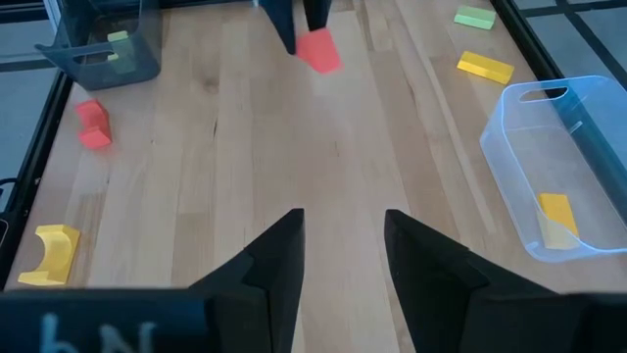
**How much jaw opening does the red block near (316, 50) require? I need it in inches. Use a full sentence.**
Width-wise, the red block near (316, 50) comes in at 1.4 in.

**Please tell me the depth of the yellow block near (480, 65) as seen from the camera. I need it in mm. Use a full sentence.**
The z-distance from the camera to the yellow block near (480, 65) is 471 mm.

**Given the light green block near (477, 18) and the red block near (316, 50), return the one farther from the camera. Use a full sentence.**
Checking the light green block near (477, 18) against the red block near (316, 50), the farther from the camera turns out to be the light green block.

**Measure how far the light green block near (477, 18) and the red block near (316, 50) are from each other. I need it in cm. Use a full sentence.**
The light green block near (477, 18) and the red block near (316, 50) sit about 36.8 cm from each other.

